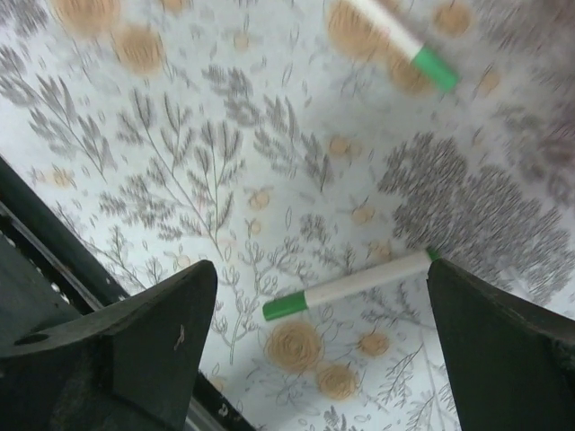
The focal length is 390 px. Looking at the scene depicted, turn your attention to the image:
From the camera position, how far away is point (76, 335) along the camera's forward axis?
81mm

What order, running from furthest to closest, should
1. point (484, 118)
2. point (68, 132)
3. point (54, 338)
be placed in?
1. point (68, 132)
2. point (484, 118)
3. point (54, 338)

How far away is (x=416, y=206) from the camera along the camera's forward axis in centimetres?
25.3

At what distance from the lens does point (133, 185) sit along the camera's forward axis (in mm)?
265

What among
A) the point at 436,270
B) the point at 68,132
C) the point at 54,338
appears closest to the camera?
the point at 54,338

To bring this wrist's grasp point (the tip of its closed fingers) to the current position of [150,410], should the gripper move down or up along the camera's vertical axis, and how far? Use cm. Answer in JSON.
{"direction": "down", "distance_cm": 2.7}

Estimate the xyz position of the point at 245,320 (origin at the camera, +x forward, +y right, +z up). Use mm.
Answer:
(274, -28, -73)

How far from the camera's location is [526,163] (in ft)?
0.799

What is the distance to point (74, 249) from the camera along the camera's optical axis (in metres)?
0.276

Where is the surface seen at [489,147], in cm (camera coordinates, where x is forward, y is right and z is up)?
(24.4, 13.3, 4.5)

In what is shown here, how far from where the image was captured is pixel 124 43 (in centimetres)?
25.2

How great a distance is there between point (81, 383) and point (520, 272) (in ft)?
0.886

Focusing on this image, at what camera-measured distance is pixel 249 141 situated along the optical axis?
0.255 m

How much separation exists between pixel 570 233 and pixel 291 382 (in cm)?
22.1

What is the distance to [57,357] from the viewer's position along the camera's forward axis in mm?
66

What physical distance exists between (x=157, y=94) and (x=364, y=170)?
0.141 m

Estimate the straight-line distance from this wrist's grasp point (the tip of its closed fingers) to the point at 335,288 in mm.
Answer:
122

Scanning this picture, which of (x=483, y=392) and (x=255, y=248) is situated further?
(x=255, y=248)

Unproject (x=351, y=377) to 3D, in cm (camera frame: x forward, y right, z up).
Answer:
(27.5, 4.6, -11.7)

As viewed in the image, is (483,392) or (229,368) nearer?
(483,392)

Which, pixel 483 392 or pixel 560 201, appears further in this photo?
pixel 560 201

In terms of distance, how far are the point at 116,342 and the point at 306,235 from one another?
18.7 cm

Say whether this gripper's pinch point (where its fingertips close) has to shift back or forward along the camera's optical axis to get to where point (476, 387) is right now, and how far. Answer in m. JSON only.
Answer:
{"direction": "back", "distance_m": 0.051}

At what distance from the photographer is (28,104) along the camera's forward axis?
0.860 feet

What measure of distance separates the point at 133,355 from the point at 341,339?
0.672 feet

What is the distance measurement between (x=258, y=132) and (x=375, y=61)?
8.7cm

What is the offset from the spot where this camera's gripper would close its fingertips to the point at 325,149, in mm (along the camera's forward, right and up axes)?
(104, 12, 63)
